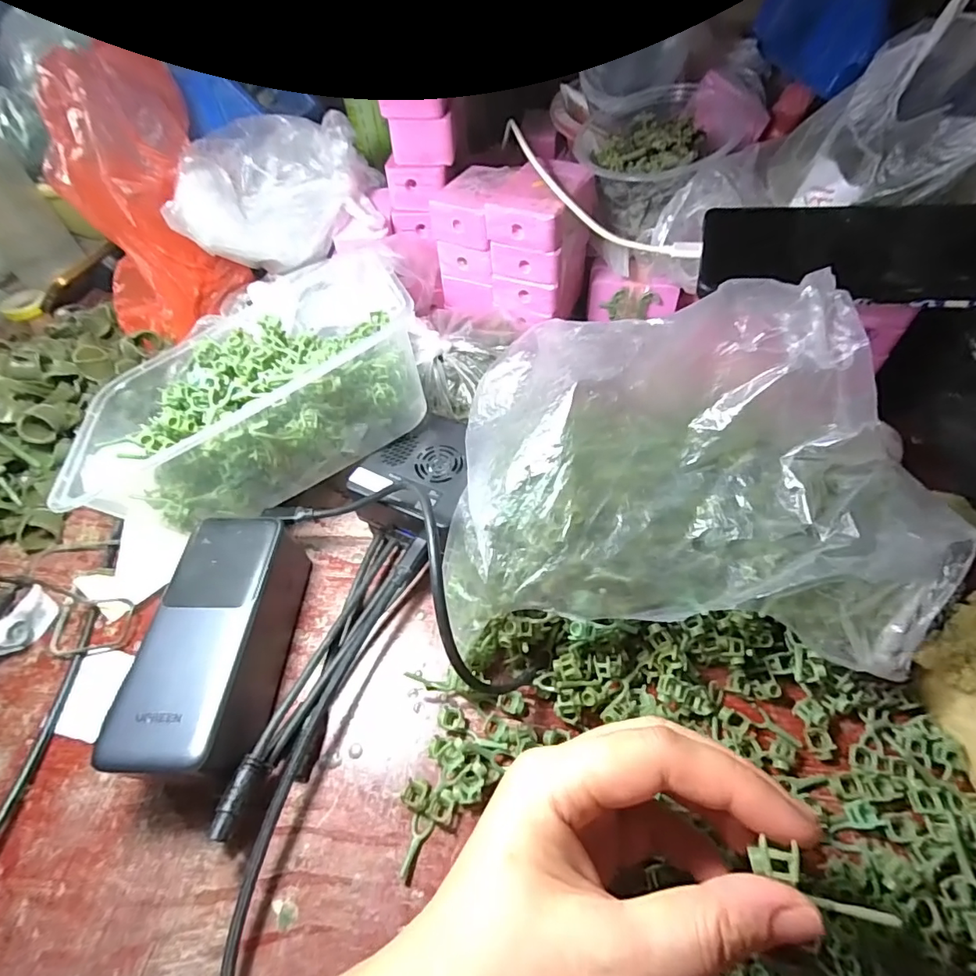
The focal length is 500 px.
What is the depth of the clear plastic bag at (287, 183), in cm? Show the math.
Opposite edges: (162, 212), (379, 212)
Real size ~ 17.3 cm
Size in the image = 379 - 162 = 217 px
Distance from the camera = focal length * real size / size in the image = 500 * 17.3 / 217 = 39.9 cm
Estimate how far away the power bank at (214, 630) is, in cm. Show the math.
Opposite edges: (278, 521), (159, 775)
Real size ~ 15.1 cm
Size in the image = sqrt((278 - 159)**2 + (775 - 521)**2) = 280 px
Distance from the camera = focal length * real size / size in the image = 500 * 15.1 / 280 = 27.0 cm
